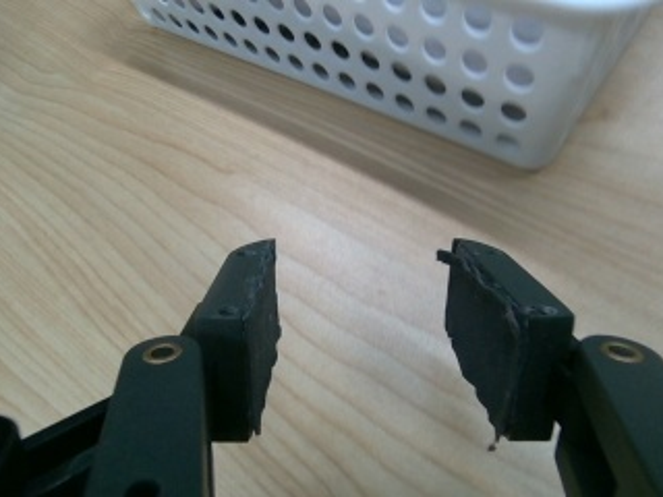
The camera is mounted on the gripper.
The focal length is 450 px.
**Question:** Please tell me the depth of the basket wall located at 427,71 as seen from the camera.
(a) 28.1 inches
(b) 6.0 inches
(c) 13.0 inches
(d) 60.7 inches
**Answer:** (b) 6.0 inches

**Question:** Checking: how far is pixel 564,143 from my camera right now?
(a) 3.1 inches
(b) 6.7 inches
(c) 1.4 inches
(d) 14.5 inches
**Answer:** (b) 6.7 inches

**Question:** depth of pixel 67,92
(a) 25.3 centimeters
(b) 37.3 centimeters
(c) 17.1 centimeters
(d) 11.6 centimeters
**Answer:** (a) 25.3 centimeters

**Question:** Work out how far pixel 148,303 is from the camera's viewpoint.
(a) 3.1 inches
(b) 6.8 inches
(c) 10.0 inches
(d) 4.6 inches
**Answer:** (b) 6.8 inches

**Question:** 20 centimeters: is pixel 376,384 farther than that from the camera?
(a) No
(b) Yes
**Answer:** (a) No

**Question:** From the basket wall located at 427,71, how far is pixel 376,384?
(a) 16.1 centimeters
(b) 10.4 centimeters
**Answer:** (b) 10.4 centimeters

